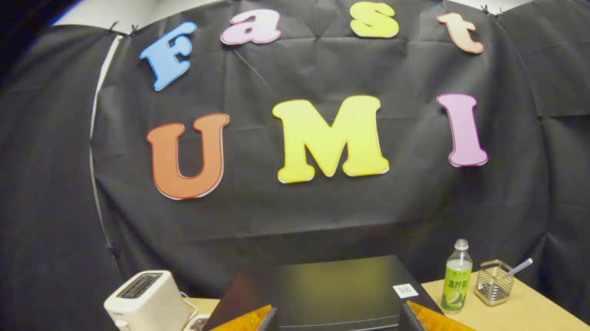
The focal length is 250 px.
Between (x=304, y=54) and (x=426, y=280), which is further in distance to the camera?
(x=304, y=54)

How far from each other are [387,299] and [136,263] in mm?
884

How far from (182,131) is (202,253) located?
0.47 metres

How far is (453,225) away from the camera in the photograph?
68.5 cm

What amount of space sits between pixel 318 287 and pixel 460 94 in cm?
86.4

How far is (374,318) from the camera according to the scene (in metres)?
0.24

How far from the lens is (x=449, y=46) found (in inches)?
29.82

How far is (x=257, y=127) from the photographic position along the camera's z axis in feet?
2.60

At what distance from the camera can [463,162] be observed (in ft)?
2.28

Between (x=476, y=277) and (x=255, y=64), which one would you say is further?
(x=255, y=64)

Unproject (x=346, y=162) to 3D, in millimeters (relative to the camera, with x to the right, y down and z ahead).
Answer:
(157, -14, 755)

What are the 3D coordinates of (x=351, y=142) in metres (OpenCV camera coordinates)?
(0.175, -0.085, 0.764)

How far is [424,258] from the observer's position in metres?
0.69

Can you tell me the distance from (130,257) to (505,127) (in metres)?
1.53

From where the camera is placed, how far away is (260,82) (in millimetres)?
814

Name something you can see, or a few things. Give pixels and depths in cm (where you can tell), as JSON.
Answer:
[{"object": "white toaster", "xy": [147, 309], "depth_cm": 35.1}, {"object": "green-labelled plastic bottle", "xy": [456, 279], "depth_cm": 38.3}, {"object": "black toaster oven", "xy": [325, 316], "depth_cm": 26.3}, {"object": "small wire-mesh holder", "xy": [494, 283]}]

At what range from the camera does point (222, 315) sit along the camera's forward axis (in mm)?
285
